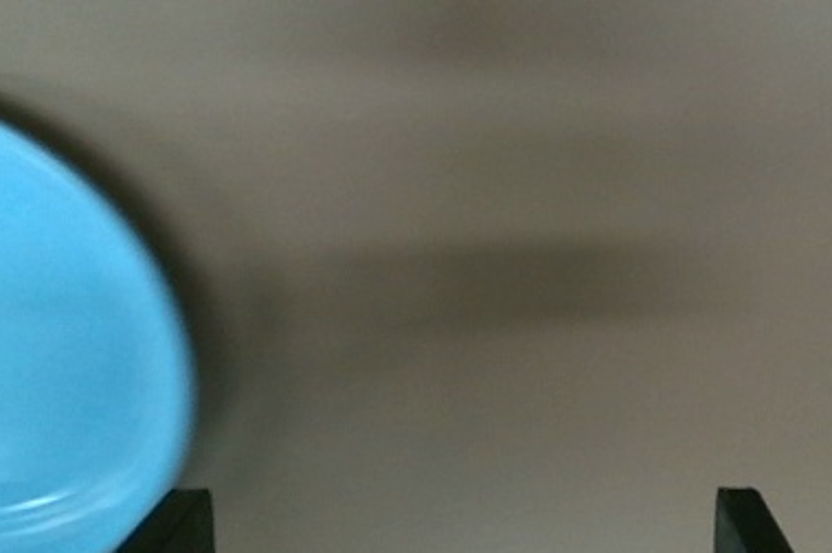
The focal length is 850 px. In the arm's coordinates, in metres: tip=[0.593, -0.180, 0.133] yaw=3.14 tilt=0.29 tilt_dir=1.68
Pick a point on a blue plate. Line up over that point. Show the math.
Blue plate: at (3, 360)
Going straight down, the gripper lands at: (476, 217)
Gap right in the picture ≈ -0.170 m
Gap up in the picture ≈ -0.045 m
Picture right, in the arm's axes = (cos(yaw), sin(yaw)) = (cos(3.14), sin(3.14)) = (-1.000, 0.002)
Picture up, in the arm's axes = (-sin(yaw), cos(yaw)) = (-0.002, -1.000)
Move = gap right × picture right + gap up × picture up = -0.170 × (-1.000, 0.002) + (-0.045) × (-0.002, -1.000) = (0.170, 0.045) m
Target = tip + move = (0.593, -0.180) + (0.170, 0.045) = (0.763, -0.135) m
Distance to move = √(0.170² + 0.045²) = 0.176 m
Lined up before the move (within 0.02 m)? 0.176 ≥ 0.02, so no
